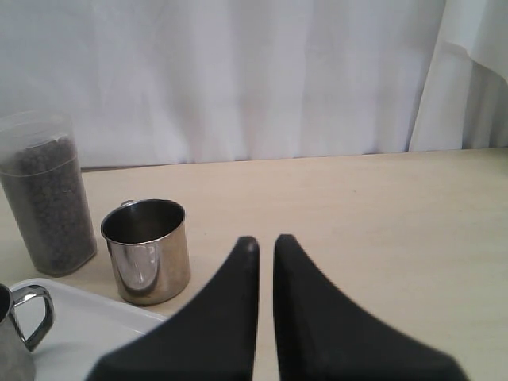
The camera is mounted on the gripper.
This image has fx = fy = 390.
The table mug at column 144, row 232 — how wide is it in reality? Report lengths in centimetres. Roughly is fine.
8 cm

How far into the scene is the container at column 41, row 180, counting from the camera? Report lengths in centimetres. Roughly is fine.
39 cm

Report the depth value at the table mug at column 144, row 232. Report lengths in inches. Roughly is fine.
17 in

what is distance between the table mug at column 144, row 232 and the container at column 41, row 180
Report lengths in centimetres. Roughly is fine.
12 cm

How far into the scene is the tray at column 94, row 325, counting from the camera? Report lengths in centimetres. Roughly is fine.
38 cm

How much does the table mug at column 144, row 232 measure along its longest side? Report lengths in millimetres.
110 mm

